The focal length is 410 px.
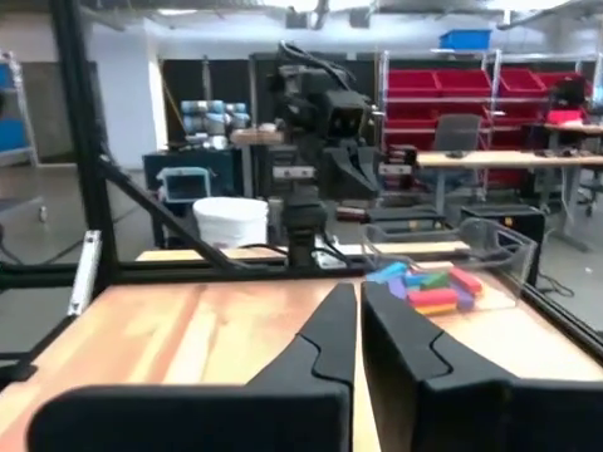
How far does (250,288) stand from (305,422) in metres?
0.714

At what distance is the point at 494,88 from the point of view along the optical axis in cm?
384.9

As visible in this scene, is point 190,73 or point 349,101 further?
point 190,73

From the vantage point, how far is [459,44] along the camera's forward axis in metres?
4.102

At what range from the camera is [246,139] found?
277.0 cm

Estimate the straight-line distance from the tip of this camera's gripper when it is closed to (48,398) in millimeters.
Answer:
500

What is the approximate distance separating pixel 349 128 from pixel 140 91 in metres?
4.836

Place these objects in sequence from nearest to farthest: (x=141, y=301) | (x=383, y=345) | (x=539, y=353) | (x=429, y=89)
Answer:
1. (x=383, y=345)
2. (x=539, y=353)
3. (x=141, y=301)
4. (x=429, y=89)

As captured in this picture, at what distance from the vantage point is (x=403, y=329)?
3.00 inches

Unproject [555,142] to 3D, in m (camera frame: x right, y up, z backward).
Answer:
(2.261, 0.742, -3.527)

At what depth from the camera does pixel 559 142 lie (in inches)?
139.66

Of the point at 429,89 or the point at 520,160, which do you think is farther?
the point at 429,89

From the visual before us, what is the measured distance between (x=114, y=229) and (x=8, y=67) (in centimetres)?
443.5

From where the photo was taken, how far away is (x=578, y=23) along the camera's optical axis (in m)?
4.220

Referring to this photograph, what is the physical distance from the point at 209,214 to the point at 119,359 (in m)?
1.774

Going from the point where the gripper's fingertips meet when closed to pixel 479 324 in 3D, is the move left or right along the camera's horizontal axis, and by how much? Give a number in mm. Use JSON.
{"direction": "right", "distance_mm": 246}

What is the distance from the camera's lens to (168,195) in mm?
2699

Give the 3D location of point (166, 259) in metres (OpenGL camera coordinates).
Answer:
(-0.274, -0.068, -0.842)

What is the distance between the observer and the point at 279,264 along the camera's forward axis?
80.6 cm

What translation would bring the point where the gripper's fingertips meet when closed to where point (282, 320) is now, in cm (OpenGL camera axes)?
(-4.4, -12.5, -51.3)

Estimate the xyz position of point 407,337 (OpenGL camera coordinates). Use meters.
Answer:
(0.019, -0.020, -0.073)

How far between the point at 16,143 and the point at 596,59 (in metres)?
5.951

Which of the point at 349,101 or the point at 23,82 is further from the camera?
the point at 23,82

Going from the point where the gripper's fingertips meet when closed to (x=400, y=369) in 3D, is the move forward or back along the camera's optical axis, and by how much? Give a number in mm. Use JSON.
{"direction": "back", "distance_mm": 41}

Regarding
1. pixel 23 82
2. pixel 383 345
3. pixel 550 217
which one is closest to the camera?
pixel 383 345

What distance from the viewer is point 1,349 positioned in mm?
2130

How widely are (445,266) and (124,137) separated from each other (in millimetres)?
4839
